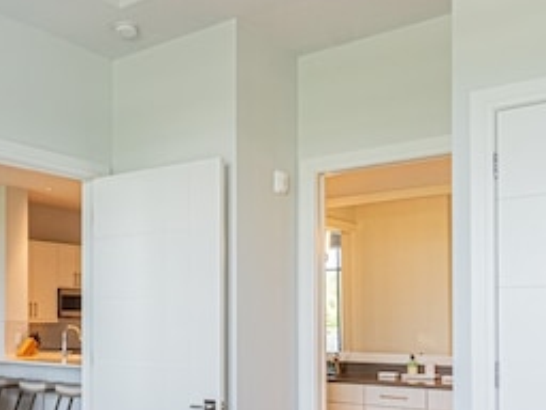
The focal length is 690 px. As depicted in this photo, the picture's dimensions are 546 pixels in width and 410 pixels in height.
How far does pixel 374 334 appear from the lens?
631 cm

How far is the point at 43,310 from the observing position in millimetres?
8163

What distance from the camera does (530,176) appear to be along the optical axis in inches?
112

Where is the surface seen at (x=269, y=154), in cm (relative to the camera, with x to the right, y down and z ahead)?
(-4, -27, 404)

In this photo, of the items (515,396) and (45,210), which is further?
(45,210)

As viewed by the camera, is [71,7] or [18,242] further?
[18,242]

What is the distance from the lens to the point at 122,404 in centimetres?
370

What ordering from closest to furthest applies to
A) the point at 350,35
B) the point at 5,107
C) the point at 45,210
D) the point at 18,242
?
the point at 5,107, the point at 350,35, the point at 18,242, the point at 45,210

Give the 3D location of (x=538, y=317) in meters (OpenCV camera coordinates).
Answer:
(0.97, 0.43, 2.77)

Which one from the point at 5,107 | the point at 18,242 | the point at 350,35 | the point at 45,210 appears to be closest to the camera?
the point at 5,107

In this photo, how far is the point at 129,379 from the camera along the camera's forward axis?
3.69 metres

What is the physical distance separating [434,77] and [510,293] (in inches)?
59.5

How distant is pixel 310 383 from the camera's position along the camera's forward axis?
406cm

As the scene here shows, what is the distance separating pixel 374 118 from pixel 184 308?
1.52 metres

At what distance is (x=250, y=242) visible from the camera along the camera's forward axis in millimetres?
3789

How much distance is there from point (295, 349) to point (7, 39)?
2356 millimetres

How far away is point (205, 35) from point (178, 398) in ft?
6.49

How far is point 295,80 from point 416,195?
2.14 metres

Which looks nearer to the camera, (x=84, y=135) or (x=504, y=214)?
(x=504, y=214)

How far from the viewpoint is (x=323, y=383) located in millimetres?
4106

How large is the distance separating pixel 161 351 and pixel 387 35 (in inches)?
84.1

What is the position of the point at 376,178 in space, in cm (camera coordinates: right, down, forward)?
(74, -18, 551)

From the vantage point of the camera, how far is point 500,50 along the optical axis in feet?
9.88
